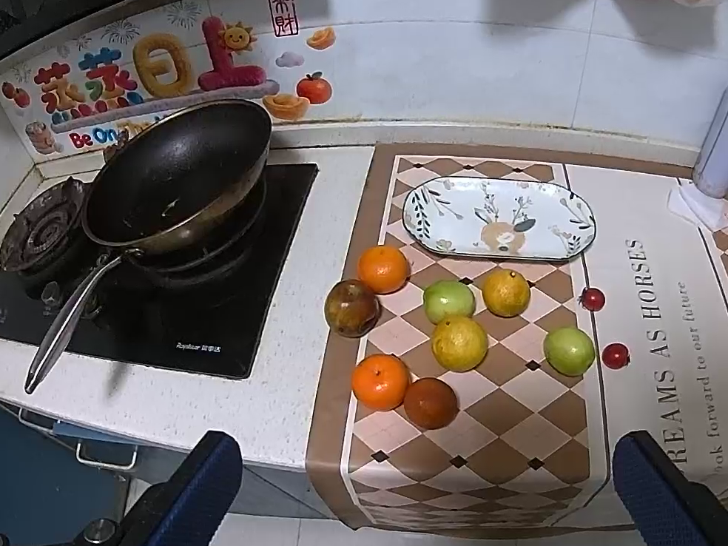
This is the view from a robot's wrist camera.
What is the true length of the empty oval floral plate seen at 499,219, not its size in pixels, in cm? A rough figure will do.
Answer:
29 cm
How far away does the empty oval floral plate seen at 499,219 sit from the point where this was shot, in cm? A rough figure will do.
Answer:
66 cm
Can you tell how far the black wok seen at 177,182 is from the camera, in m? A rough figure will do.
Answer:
0.65 m
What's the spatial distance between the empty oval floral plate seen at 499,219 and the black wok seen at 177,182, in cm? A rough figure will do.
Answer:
52 cm
